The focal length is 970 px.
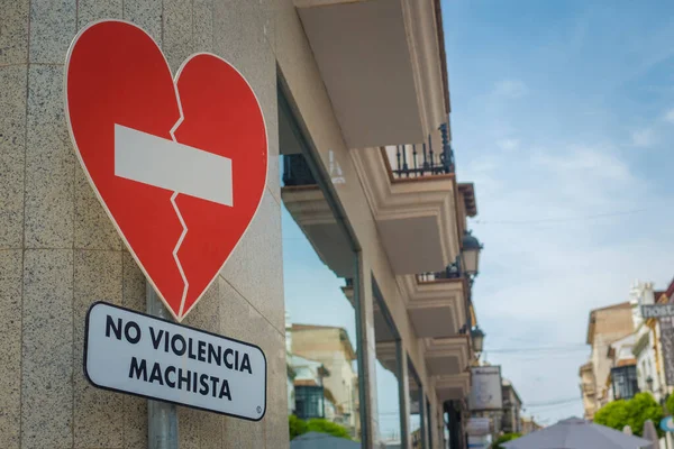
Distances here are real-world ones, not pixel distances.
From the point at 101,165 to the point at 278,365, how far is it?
2538 millimetres

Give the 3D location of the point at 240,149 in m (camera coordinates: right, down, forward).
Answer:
(-0.34, -0.26, 3.43)

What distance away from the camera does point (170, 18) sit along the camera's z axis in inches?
147

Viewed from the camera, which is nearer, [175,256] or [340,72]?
[175,256]

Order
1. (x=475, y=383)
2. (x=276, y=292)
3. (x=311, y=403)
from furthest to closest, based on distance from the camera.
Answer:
(x=475, y=383) > (x=311, y=403) > (x=276, y=292)

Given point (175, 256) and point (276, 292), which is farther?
point (276, 292)

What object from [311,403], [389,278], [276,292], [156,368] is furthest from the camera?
[389,278]

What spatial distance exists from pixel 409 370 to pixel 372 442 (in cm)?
765

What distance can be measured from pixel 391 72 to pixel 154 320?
527cm

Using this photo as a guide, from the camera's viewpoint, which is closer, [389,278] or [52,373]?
[52,373]

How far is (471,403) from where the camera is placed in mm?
39156

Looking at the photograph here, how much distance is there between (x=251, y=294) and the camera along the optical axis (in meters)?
4.48

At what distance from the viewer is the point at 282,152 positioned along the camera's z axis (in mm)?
6152

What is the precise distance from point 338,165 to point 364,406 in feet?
8.39

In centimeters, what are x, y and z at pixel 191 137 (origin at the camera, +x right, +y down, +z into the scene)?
(-47, -28, 314)

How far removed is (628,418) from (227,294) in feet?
224

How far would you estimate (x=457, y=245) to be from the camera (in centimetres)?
1343

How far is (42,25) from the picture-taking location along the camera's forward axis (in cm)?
336

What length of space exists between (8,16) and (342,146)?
215 inches

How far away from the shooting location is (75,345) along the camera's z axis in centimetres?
303

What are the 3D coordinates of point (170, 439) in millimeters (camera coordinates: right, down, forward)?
(-483, 623, 2818)

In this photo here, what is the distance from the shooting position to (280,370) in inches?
202

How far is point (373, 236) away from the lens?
11328 mm
